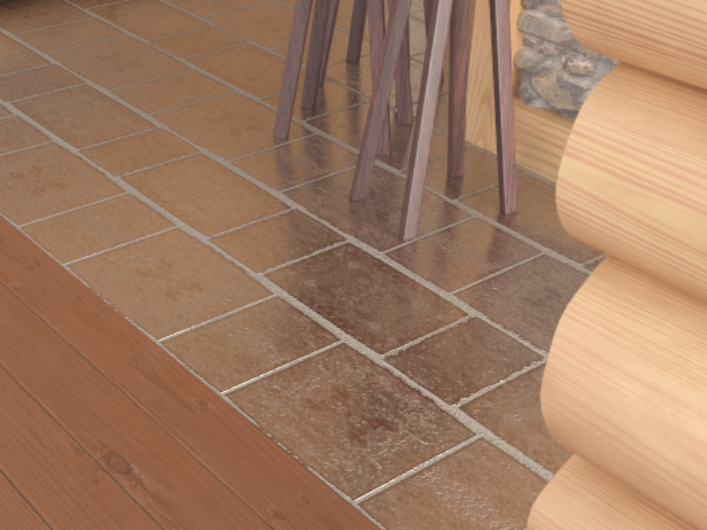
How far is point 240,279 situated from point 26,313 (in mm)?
632

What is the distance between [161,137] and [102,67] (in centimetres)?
76

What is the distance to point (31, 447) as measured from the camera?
2.80 m

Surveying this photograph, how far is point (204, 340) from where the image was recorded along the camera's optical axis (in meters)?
3.23

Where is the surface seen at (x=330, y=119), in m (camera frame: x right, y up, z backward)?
(-0.09, 0.56, -4.57)

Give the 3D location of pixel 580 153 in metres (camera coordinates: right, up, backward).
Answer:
(0.34, 0.17, -1.82)

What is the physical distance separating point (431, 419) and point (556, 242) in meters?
1.04

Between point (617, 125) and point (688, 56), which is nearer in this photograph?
point (688, 56)

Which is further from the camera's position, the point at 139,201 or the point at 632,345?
the point at 139,201

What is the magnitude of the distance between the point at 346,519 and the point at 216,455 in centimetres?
37

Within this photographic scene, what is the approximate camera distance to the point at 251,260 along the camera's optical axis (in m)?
3.62

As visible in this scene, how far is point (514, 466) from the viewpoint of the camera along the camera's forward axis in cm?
283

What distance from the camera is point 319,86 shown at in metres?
4.86

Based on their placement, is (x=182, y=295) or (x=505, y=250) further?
(x=505, y=250)

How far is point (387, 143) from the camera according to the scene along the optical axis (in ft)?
14.0

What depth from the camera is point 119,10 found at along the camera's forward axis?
5598 millimetres

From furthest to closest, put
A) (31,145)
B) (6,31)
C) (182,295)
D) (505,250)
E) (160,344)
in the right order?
(6,31), (31,145), (505,250), (182,295), (160,344)

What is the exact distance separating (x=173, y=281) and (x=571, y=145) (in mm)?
1877

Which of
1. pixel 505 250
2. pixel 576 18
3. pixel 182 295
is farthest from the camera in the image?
pixel 505 250

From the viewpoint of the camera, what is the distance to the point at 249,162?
421cm

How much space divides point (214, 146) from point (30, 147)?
667 mm

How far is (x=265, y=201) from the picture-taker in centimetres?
396

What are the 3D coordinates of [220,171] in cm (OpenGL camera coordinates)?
(-47, 32, -414)
